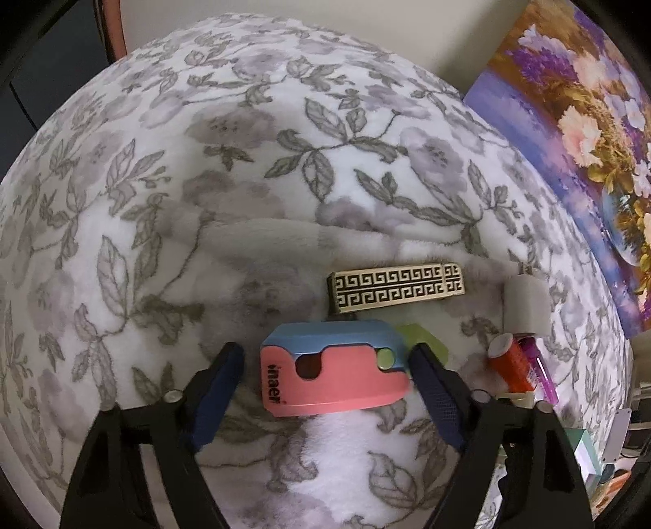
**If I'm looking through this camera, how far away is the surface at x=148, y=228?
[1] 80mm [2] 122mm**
[2]

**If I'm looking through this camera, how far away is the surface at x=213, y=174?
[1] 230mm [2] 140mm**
[2]

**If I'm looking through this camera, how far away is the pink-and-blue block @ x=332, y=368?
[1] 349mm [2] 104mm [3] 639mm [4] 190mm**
[2]

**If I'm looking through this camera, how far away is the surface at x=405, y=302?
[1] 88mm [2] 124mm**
[2]

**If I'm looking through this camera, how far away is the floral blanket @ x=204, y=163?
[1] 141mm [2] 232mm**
[1]

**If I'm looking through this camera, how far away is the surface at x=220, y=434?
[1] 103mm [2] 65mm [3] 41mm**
[1]

